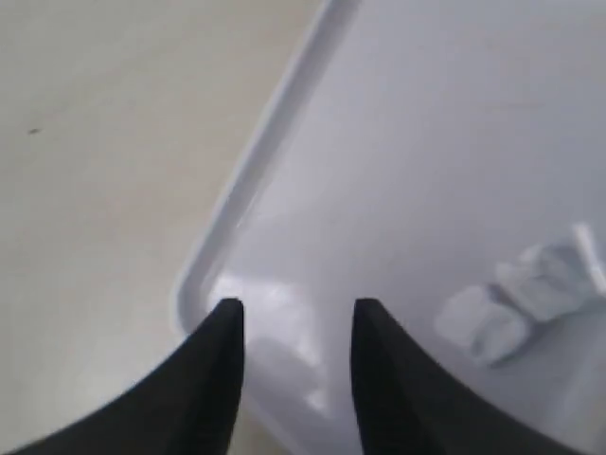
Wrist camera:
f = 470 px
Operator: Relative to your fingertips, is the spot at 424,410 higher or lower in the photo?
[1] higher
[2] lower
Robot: [2]
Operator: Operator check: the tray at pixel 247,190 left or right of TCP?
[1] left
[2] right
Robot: [1]
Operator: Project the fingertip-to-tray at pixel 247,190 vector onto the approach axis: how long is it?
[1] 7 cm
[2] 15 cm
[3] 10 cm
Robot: [2]
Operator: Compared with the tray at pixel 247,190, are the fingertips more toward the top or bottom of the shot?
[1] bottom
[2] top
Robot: [1]
